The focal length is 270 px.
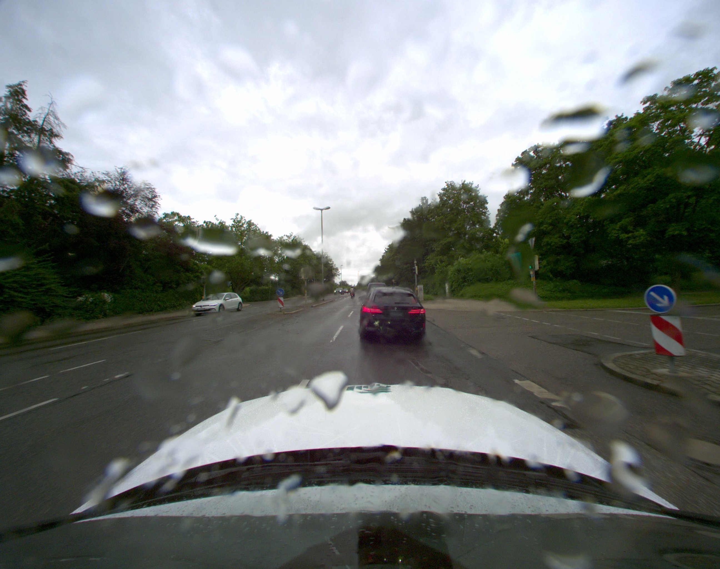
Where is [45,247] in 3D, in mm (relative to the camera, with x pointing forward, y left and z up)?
(11951, 14187, 1554)

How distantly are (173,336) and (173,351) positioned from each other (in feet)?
10.5

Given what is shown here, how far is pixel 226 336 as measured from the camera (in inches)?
339

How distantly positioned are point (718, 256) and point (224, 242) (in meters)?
61.4

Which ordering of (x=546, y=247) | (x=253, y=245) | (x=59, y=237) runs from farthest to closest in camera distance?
(x=253, y=245) → (x=546, y=247) → (x=59, y=237)

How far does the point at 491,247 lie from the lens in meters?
31.4

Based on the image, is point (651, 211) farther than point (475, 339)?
Yes

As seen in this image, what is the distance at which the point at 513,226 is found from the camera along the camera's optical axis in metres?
26.3

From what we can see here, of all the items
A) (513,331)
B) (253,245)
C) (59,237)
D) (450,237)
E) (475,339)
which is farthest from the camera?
(253,245)

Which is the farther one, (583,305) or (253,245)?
(253,245)

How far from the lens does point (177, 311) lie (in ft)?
65.6

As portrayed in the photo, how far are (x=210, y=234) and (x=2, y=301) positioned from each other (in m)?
41.7

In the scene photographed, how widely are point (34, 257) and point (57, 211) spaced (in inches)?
114

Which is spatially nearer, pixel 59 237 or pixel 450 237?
pixel 59 237

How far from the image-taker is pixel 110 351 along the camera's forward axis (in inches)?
270

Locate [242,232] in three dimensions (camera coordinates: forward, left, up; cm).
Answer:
(4543, 2074, 837)

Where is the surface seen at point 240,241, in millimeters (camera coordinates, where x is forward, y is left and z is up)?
(44236, 20488, 6804)

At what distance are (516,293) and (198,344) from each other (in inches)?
820

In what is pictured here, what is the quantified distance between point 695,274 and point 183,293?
149 feet

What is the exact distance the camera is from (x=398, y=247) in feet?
150

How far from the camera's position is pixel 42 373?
5.13 m

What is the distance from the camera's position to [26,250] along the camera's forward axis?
12.3m

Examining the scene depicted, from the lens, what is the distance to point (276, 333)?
15068 mm
